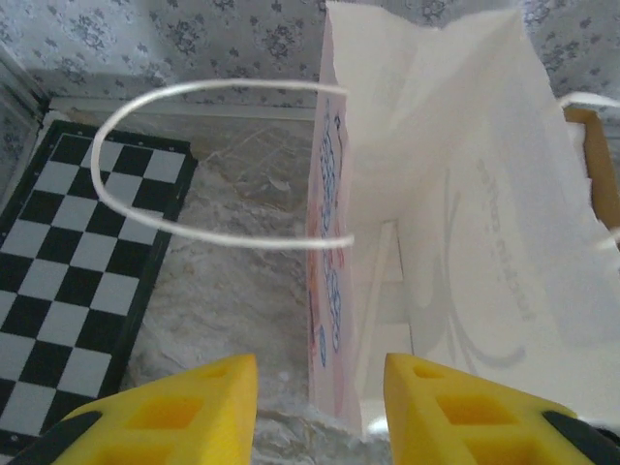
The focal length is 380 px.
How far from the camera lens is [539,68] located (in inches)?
7.49

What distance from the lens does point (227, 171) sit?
0.51 meters

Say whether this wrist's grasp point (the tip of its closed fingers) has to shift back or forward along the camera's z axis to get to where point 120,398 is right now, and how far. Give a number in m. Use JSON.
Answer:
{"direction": "back", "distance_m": 0.025}

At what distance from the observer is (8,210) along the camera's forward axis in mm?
429

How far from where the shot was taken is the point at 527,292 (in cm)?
21.4

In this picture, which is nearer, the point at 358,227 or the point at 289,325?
the point at 289,325

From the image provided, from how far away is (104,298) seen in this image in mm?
396

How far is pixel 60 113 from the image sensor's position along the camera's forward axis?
53.5cm

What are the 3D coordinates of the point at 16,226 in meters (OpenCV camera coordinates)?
(-0.335, -0.008, 0.423)

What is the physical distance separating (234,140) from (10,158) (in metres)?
0.31

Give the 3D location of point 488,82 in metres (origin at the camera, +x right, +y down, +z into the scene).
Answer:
(0.111, -0.096, 0.241)

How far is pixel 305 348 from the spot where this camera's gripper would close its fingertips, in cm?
34.3

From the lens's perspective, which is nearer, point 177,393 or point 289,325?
point 177,393

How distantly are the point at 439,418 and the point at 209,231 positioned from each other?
43.8 cm

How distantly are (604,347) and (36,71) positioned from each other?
681 millimetres

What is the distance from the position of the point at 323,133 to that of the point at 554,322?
0.16 meters

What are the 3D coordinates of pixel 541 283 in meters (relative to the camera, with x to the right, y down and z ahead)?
(0.121, 0.027, 0.202)

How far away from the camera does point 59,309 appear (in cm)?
39.0

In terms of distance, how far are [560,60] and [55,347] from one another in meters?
0.66

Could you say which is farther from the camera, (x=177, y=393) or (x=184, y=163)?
(x=184, y=163)

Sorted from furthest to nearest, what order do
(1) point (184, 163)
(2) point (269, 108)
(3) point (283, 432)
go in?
(2) point (269, 108)
(1) point (184, 163)
(3) point (283, 432)

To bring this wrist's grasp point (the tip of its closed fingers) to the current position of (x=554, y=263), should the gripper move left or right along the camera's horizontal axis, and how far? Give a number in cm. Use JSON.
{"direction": "right", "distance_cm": 11.9}

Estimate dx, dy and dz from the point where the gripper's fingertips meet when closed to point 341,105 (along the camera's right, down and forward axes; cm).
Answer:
(1.1, -9.5, 8.5)

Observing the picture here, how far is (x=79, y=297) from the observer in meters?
0.40

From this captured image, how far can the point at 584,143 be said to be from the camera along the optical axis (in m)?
0.50

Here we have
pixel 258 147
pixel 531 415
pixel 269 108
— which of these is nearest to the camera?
pixel 531 415

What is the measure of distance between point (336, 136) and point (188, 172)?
1.119 feet
